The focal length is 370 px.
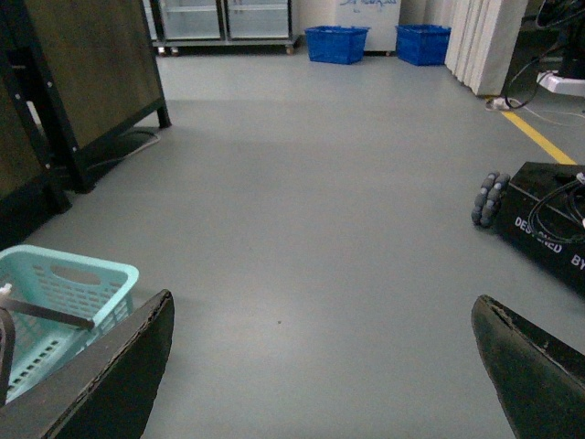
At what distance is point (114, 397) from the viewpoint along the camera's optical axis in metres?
0.07

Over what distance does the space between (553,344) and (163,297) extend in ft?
0.30

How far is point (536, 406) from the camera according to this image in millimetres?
77

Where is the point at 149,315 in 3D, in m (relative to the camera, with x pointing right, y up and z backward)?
(-0.033, -0.021, -0.085)

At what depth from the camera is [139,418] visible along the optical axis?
0.08 metres

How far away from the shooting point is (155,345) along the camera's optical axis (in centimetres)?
8.6

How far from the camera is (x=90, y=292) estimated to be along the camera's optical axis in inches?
28.47

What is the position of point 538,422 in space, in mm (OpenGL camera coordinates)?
(52, -42, -76)

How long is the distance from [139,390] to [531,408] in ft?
0.28

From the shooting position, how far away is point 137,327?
3.15 inches

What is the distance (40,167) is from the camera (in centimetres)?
110.0

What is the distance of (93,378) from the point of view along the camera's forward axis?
6.6cm

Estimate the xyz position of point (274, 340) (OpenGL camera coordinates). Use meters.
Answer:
(-0.037, -0.241, -0.749)

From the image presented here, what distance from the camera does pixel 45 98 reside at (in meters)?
1.12
